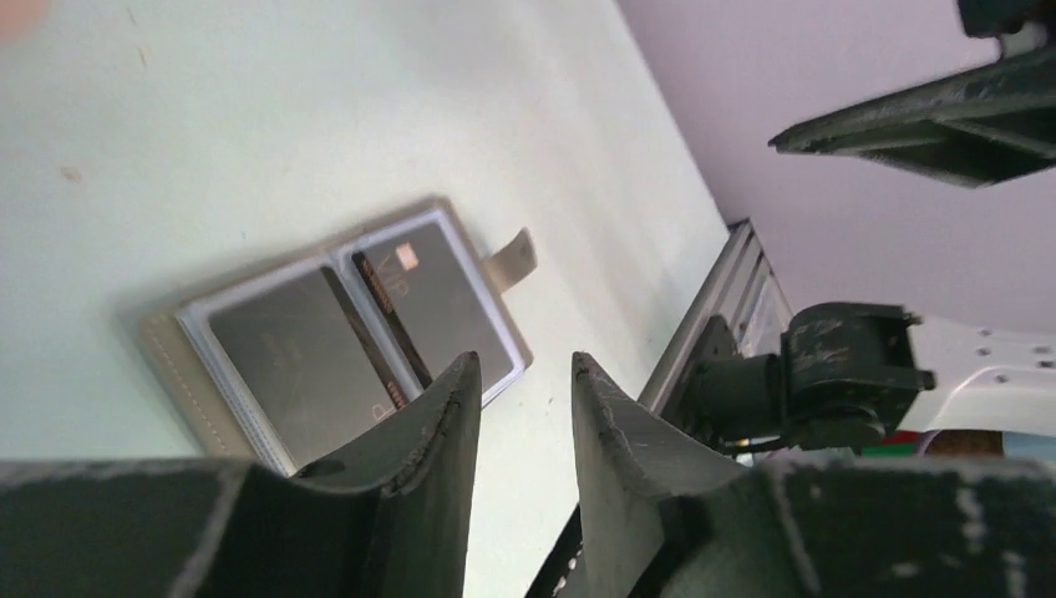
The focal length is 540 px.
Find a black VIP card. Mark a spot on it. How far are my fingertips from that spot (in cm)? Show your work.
Where the fingertips would meet: pixel (525, 365), depth ≈ 14.9 cm
Black VIP card: pixel (295, 339), depth ≈ 20.2 cm
Ahead = object depth - fingertip depth = 20.2 - 14.9 = 5.3 cm
Right of the fingertips ≈ -8.7 cm
Down from the fingertips ≈ -0.3 cm
Total distance = √(ahead² + right² + down²) = √(5.3² + (-8.7)² + (-0.3)²) = 10.2 cm
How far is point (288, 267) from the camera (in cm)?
21.0
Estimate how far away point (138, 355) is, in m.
0.17
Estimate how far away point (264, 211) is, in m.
0.22
